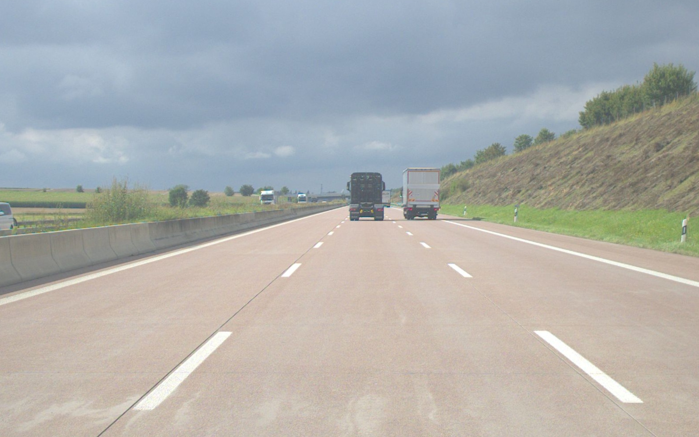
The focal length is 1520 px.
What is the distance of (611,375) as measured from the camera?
42.9ft

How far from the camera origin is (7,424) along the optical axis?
1019cm

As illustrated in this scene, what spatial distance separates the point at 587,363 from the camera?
14.0m

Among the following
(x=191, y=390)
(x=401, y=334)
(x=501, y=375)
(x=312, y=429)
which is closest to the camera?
(x=312, y=429)

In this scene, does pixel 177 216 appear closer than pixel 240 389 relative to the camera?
No

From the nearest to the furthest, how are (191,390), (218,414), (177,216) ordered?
(218,414), (191,390), (177,216)

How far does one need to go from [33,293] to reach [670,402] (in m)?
14.1

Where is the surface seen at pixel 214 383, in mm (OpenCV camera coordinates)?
(-1091, 1329, 12373)

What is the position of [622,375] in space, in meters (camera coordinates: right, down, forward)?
(2.39, 1.36, 13.26)

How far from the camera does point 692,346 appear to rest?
15.6 metres

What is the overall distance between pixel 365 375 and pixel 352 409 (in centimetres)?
196

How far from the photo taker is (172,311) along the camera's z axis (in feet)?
64.9

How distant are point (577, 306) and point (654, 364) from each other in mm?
7275

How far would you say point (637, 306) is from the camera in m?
21.3

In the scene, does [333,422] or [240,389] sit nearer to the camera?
[333,422]

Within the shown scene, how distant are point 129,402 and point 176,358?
3.02 metres

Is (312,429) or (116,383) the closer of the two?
(312,429)

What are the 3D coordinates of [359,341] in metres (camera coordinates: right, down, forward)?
(0.10, 1.28, 15.99)

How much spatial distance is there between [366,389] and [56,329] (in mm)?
6341

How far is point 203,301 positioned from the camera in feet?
71.9

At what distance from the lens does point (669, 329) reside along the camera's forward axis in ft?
58.1

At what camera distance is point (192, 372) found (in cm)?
1319

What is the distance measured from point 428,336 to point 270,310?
3.94 metres
